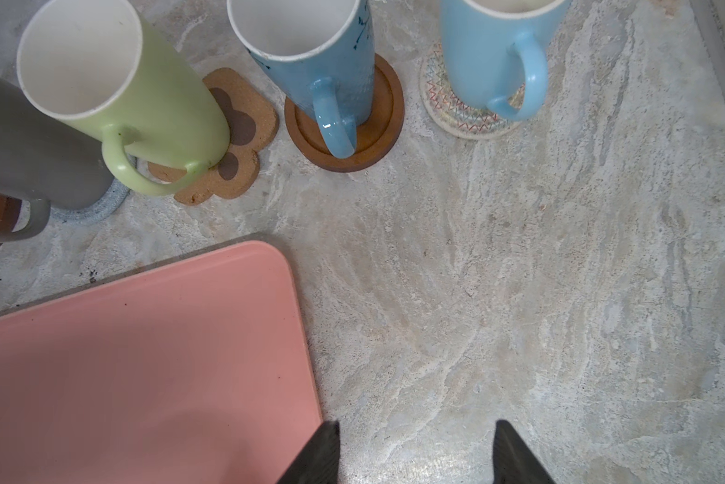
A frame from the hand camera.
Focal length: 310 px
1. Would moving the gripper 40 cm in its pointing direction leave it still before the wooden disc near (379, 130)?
No.
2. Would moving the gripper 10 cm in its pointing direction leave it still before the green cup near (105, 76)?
Yes.
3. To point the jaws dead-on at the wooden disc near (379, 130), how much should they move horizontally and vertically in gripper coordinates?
2.2 cm left and 5.9 cm up.
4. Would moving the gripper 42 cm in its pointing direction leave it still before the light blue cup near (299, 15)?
No.
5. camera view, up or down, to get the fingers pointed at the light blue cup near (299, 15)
up
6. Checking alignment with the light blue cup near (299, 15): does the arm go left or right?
left
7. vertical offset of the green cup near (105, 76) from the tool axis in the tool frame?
9.8 cm up.
